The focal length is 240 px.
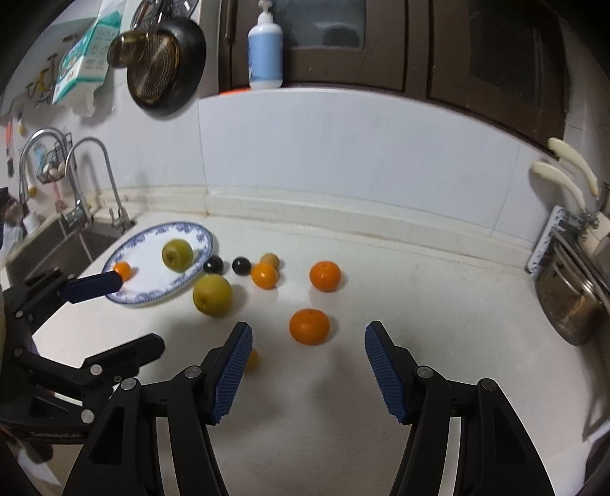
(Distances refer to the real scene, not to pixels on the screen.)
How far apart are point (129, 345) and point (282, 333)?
0.179 meters

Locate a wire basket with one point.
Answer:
[52, 168]

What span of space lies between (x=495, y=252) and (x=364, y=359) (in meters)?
0.361

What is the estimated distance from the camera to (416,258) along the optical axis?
373 mm

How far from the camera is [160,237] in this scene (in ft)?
1.283

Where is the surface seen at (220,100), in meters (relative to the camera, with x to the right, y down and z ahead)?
(-0.158, -0.291, 0.327)

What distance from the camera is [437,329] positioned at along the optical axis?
0.848ft

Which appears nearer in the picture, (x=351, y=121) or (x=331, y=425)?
(x=331, y=425)

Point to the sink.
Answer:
[57, 248]

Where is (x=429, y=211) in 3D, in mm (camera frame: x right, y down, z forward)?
(217, -90, 375)

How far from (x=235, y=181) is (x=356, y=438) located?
452mm

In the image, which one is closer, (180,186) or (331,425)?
(331,425)

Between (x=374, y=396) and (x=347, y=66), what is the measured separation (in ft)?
1.605

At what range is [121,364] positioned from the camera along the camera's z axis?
0.084 meters

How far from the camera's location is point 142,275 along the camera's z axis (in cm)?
31.2

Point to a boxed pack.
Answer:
(82, 65)

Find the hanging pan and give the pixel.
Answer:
(168, 65)

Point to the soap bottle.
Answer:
[266,50]

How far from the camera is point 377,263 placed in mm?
360

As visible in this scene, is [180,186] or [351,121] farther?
[180,186]

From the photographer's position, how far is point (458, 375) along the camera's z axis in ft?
0.673

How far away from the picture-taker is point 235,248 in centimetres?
37.9

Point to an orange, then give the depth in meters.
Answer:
[309,326], 0.229 meters
